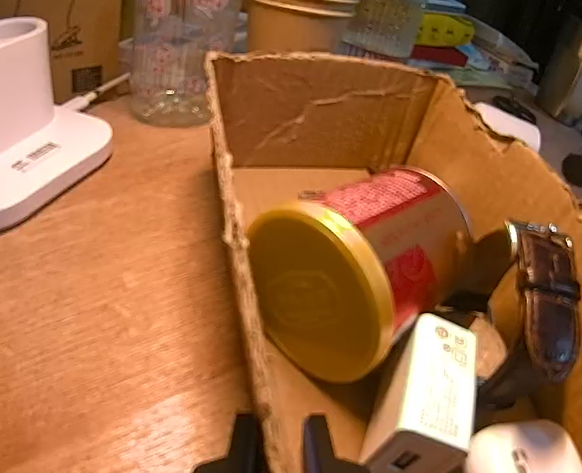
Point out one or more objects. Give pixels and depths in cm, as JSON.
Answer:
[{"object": "red can", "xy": [350, 274], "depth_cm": 10.9}, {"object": "white charger", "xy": [426, 407], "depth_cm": 10.0}, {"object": "watch", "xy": [547, 295], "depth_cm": 10.3}]

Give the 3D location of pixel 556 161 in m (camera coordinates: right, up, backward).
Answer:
(0.266, 0.088, -0.377)

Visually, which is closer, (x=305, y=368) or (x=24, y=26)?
(x=305, y=368)

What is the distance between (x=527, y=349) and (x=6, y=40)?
0.25 meters

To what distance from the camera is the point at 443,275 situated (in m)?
0.13

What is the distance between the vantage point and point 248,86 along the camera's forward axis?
0.650 feet

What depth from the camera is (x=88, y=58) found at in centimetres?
25.0

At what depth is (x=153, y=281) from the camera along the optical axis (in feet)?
0.53

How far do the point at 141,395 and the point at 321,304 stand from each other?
0.06 m

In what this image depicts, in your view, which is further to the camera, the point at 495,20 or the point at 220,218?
the point at 495,20

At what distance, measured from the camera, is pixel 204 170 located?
22.5 cm

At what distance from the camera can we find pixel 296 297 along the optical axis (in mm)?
125

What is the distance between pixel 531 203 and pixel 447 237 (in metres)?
0.06

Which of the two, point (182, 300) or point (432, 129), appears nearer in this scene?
point (182, 300)

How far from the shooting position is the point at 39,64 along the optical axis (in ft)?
0.63

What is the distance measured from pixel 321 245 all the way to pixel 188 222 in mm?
95

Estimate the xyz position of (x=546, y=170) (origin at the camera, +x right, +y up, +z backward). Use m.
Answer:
(0.102, 0.031, -0.152)

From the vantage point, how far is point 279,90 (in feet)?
0.67
